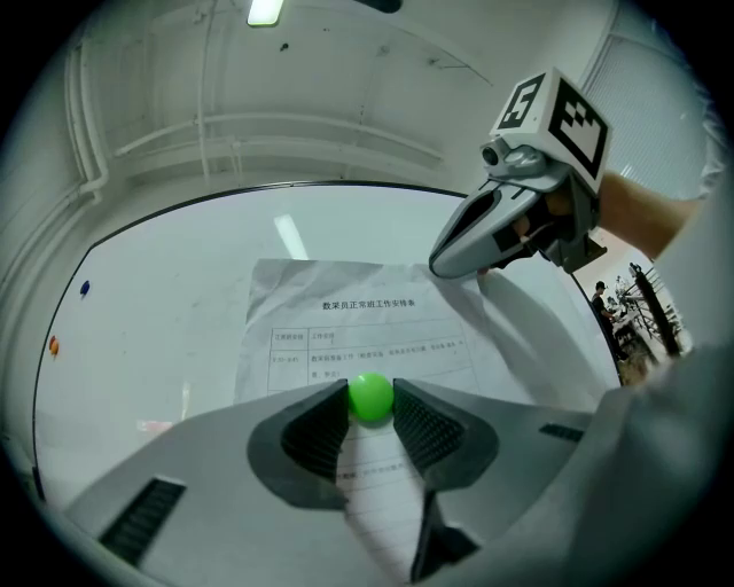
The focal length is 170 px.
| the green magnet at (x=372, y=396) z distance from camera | 10 cm. |
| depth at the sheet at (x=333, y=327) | 13 cm. |
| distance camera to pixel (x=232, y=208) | 19 cm. |
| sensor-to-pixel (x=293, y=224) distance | 19 cm. |
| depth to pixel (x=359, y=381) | 11 cm. |
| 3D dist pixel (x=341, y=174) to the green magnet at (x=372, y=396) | 218 cm. |
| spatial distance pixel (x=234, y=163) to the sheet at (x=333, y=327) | 196 cm. |
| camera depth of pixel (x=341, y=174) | 174 cm. |
